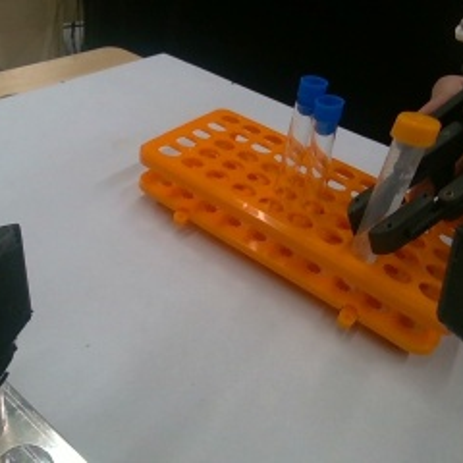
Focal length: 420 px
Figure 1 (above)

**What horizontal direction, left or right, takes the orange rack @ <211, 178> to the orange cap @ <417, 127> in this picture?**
right

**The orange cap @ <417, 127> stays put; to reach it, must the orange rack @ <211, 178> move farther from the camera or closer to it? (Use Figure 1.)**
closer

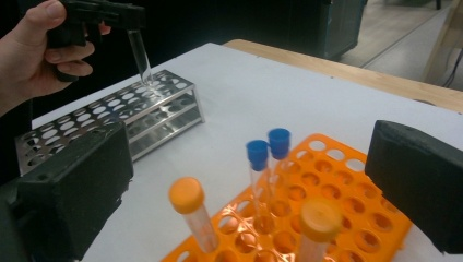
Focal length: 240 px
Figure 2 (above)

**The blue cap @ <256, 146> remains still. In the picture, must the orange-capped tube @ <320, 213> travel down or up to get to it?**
up

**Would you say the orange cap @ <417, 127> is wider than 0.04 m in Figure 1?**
no

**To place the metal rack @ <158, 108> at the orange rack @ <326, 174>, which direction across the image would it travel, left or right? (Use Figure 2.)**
right

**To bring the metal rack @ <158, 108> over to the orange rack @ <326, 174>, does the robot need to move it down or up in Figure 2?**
down

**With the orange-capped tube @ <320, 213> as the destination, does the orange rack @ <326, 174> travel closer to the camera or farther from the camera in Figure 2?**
closer

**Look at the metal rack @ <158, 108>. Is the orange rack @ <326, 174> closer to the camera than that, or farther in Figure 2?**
closer

